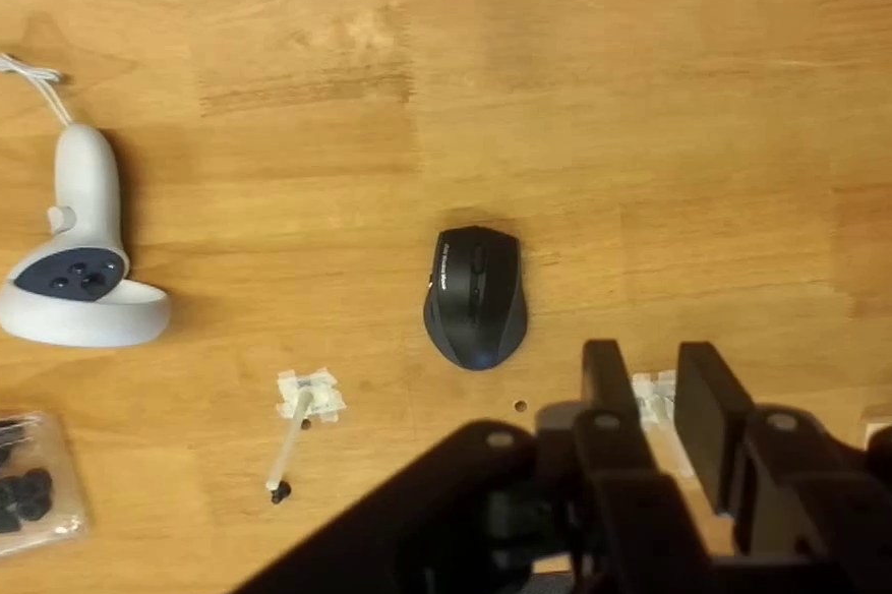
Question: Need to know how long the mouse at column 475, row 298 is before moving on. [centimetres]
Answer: 10.1 cm

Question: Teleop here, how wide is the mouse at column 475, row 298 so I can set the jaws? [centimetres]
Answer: 6.6 cm

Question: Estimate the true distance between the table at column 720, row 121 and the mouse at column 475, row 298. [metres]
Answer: 0.196 m

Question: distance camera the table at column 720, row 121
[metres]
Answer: 0.483 m

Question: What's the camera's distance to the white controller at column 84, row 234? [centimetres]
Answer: 45.7 cm

